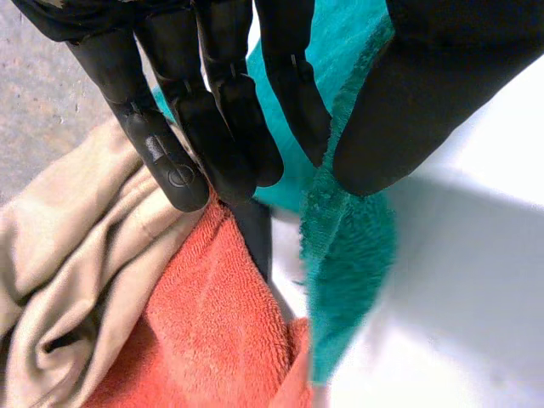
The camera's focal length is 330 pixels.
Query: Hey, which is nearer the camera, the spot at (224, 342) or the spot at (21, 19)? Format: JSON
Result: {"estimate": "spot at (224, 342)"}
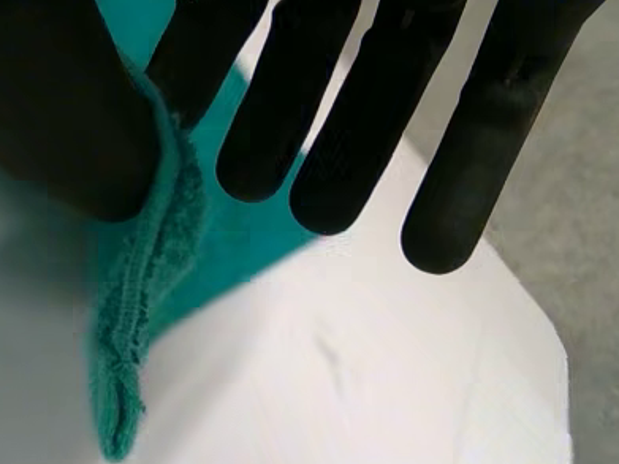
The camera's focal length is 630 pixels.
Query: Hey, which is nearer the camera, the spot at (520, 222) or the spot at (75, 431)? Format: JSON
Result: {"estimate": "spot at (75, 431)"}
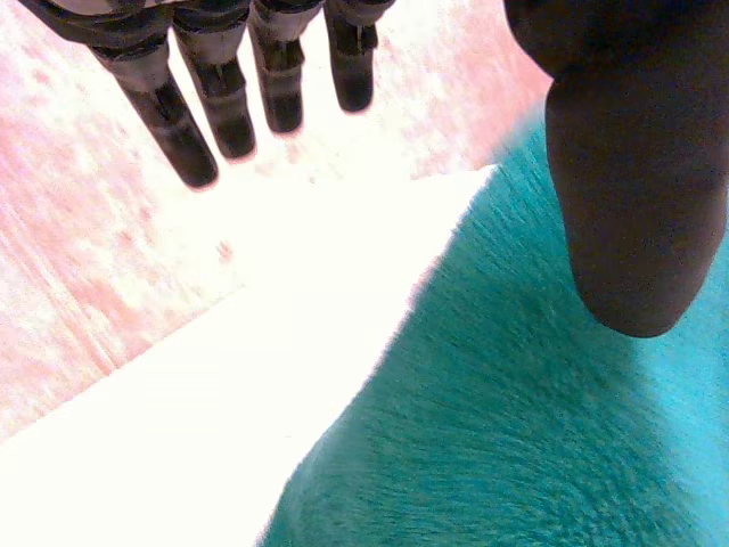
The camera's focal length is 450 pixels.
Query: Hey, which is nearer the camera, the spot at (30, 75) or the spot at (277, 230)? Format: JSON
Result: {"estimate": "spot at (30, 75)"}
